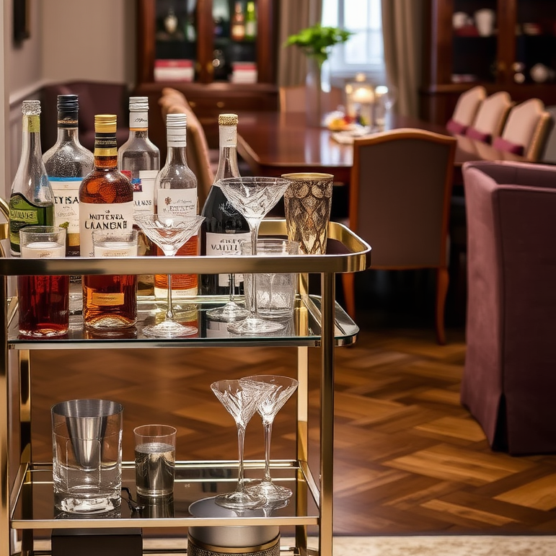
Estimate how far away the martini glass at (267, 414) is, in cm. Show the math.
Endpoints: (269, 375), (269, 507)
Physical size: about 24.4 cm
Size in the image = 507 - 375 = 132 px
Focal length: about 1060 px
Distance from the camera = focal length * physical size / size in the image = 1060 * 24.4 / 132 = 195.9 cm
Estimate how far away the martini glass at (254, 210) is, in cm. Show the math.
Endpoints: (252, 178), (261, 333)
Physical size: about 27.4 cm
Size in the image = sqrt((261 - 252)^2 + (333 - 178)^2) = 155 px
Distance from the camera = focal length * physical size / size in the image = 1060 * 27.4 / 155 = 187.4 cm
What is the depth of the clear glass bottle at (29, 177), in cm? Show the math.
Endpoints: (38, 100), (15, 255)
Physical size: about 27.7 cm
Size in the image = sqrt((38 - 15)^2 + (255 - 100)^2) = 157 px
Distance from the camera = focal length * physical size / size in the image = 1060 * 27.7 / 157 = 187.0 cm
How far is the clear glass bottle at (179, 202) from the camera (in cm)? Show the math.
Endpoints: (176, 113), (176, 296)
Physical size: about 32.7 cm
Size in the image = 296 - 113 = 183 px
Distance from the camera = focal length * physical size / size in the image = 1060 * 32.7 / 183 = 189.4 cm
